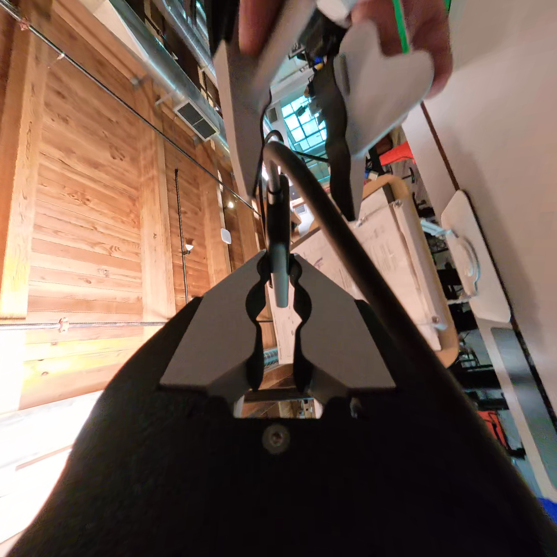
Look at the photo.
At what distance from the camera does the slim hub @ [278, 241] appear in m? Leave out the unit.

0.12

Who's farther from the camera here, the spot at [207, 352] or the spot at [111, 83]?

spot at [111, 83]

Depth reading at the spot at [34, 41] in m? Leave out the unit.

2.13

Between the spot at [34, 41] and the slim hub @ [278, 241], what's the distance in m? Leave out the unit.

3.68

Where along the depth axis is the spot at [161, 206], counting from the camera in m? Leave out the unit.

2.97

